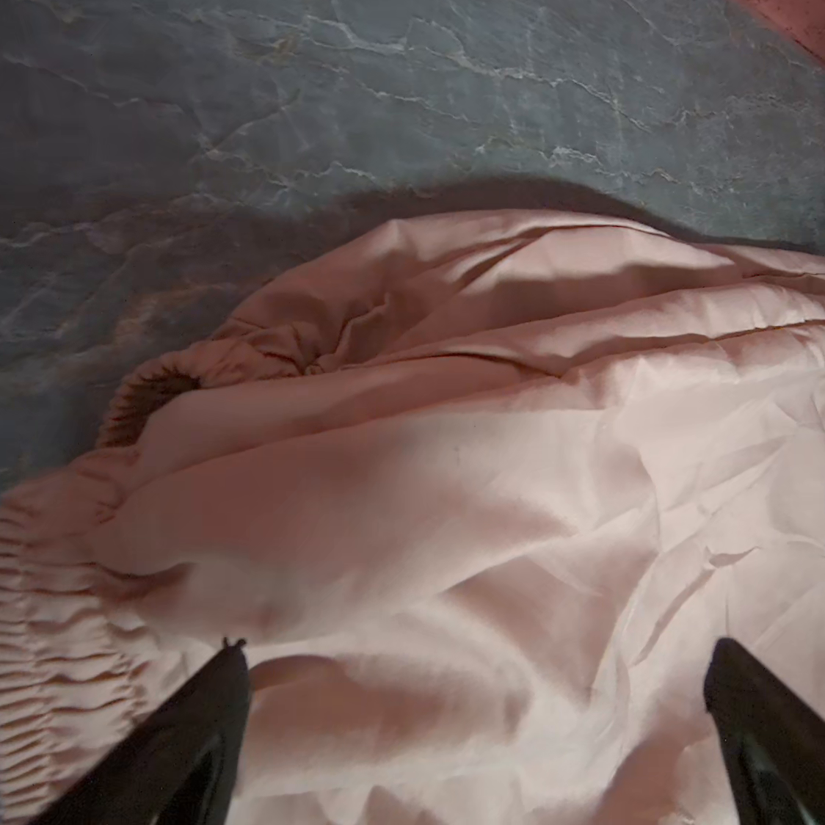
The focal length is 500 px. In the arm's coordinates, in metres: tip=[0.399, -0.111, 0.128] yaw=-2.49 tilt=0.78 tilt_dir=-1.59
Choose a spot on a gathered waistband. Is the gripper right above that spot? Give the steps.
Gathered waistband: at (46, 620)
Where the gripper would land: (357, 589)
Offset right in the image ≈ -0.078 m
Offset up in the image ≈ -0.005 m
Image right, in the arm's axes = (cos(yaw), sin(yaw)) = (cos(-2.49), sin(-2.49)) = (-0.795, -0.606)
Image up, in the arm's axes = (-sin(yaw), cos(yaw)) = (0.606, -0.795)
Move = offset right × image right + offset up × image up = -0.078 × (-0.795, -0.606) + (-0.005) × (0.606, -0.795) = (0.059, 0.051) m
New position = tip + move = (0.399, -0.111) + (0.059, 0.051) = (0.458, -0.060) m
Length of the move = √(0.059² + 0.051²) = 0.078 m
Lined up (within 0.02 m)? 0.078 ≥ 0.02, so no
